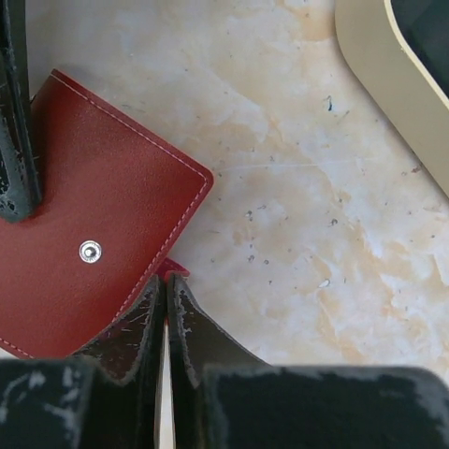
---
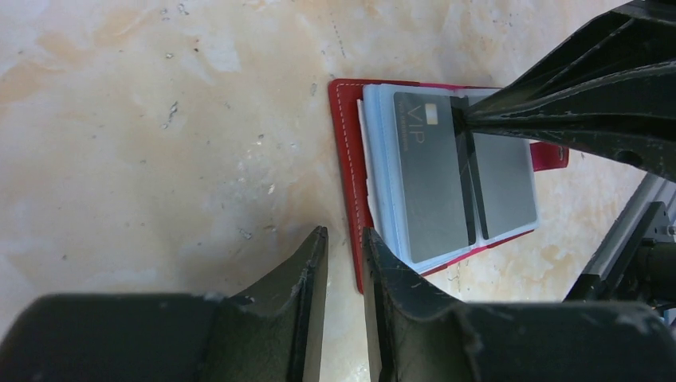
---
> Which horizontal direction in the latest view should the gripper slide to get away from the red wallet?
left
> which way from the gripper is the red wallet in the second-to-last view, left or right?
left
